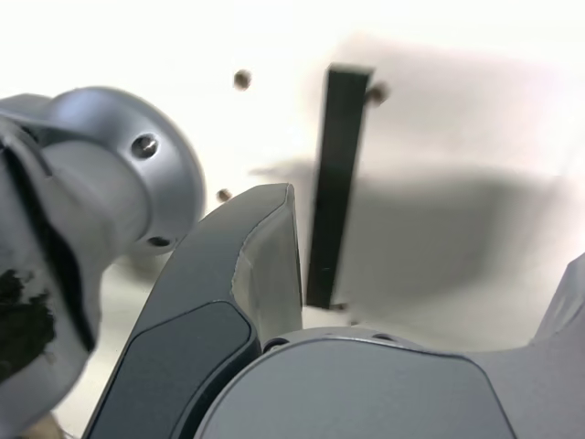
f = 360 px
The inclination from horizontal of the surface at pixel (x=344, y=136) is 0 deg.
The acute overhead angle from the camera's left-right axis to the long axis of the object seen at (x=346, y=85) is 86 deg.
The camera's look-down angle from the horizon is 56 deg.
